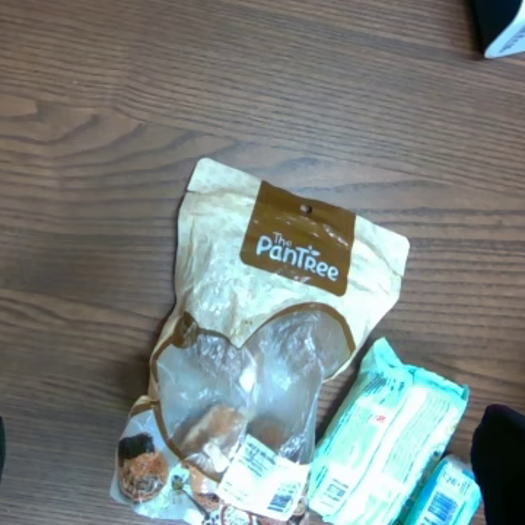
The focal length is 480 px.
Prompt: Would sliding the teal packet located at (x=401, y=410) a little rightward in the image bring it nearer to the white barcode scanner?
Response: yes

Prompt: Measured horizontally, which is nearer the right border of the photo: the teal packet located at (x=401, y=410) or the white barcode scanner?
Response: the white barcode scanner

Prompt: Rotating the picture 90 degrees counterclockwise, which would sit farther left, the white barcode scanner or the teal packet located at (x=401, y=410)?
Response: the white barcode scanner

